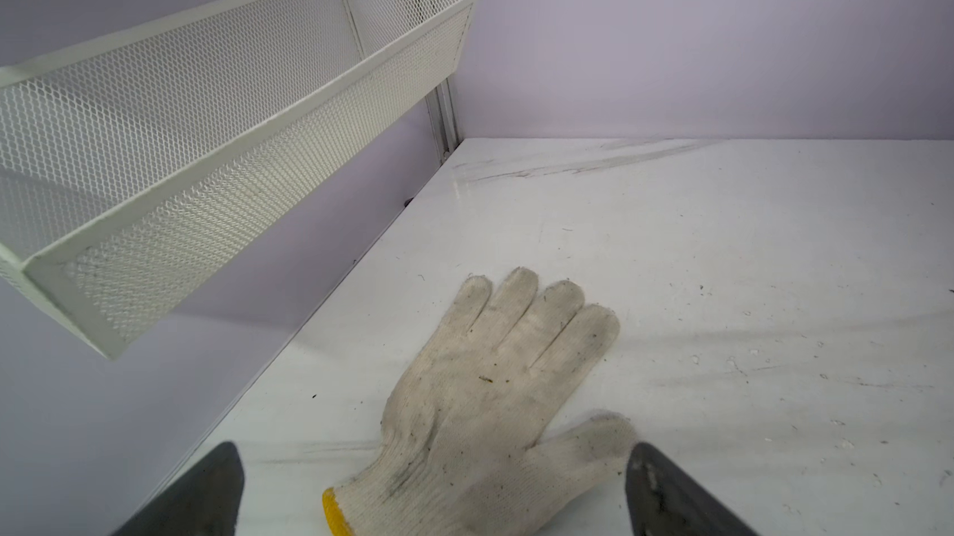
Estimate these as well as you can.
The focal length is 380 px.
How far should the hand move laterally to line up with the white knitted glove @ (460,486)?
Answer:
1.4 cm right
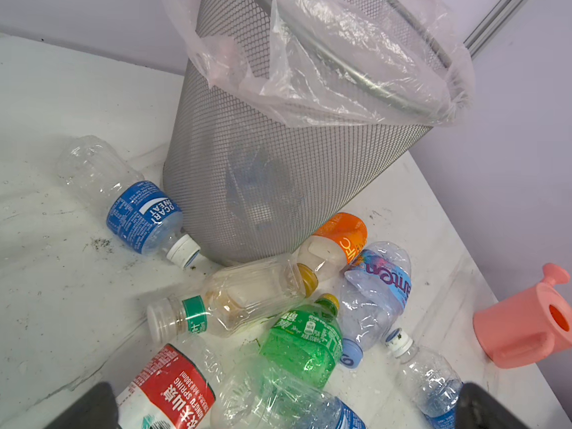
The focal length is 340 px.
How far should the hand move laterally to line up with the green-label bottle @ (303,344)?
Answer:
1.8 cm right
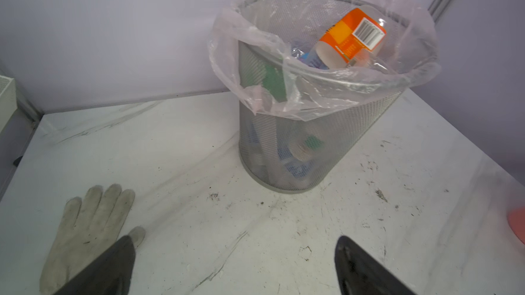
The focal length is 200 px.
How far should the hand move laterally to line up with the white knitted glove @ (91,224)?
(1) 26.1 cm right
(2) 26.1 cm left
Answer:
2
